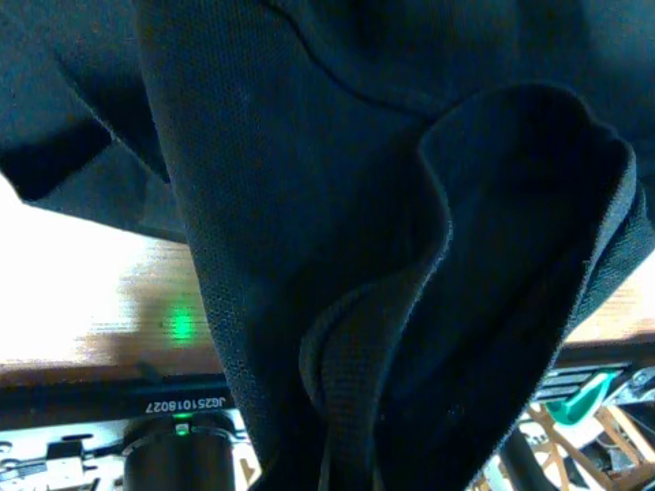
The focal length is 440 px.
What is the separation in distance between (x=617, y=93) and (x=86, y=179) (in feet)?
0.76

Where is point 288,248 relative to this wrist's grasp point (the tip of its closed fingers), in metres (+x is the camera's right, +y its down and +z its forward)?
(-0.015, -0.033, 0.054)

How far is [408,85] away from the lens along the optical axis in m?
0.18

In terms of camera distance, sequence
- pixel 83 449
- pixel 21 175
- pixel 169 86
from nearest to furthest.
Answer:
pixel 169 86
pixel 21 175
pixel 83 449

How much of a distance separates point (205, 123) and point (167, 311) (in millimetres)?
136

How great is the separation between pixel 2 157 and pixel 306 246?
0.11m

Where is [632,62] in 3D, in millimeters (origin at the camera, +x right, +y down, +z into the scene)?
(139, -84, 196)

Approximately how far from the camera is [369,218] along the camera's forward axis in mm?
168

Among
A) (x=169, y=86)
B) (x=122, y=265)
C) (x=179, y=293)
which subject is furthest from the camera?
(x=179, y=293)

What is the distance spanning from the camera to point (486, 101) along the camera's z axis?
0.599ft

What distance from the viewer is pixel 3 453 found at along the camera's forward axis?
244mm

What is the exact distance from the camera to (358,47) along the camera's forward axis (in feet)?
0.53

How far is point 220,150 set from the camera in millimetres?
138

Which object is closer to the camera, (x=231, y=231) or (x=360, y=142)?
(x=231, y=231)

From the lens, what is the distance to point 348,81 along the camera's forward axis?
0.17 meters

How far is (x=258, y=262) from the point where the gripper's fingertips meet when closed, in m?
0.06

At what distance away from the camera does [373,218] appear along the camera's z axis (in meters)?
0.17

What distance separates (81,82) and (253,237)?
72mm

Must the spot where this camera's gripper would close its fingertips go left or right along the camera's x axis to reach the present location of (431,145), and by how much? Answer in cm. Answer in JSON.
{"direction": "right", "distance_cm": 4.1}

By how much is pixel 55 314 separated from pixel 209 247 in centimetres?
13.6

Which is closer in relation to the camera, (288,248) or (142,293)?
(288,248)

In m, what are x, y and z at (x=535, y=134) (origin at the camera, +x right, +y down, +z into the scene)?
(0.091, -0.049, 0.191)

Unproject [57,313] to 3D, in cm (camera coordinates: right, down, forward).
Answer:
(-13.4, 3.4, 22.2)

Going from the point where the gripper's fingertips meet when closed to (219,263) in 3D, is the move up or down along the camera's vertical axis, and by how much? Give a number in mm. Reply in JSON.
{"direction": "up", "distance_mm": 28}

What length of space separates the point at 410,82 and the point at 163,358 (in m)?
0.20

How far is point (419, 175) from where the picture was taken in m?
0.17
